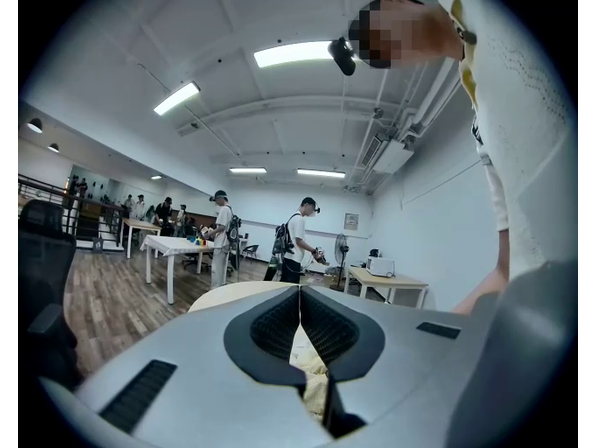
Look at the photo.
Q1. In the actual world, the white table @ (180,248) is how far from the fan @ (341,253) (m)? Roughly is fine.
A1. 3.8 metres

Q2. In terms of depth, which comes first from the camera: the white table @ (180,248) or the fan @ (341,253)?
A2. The white table

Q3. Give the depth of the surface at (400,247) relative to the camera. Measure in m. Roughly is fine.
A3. 2.7 metres

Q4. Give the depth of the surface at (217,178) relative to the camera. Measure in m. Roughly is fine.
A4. 5.5 metres

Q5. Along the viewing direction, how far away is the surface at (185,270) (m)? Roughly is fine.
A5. 2.7 metres

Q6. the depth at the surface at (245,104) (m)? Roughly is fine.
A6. 2.3 metres

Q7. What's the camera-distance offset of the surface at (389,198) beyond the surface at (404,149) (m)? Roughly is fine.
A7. 1.5 metres

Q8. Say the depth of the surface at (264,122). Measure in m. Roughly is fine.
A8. 3.0 metres

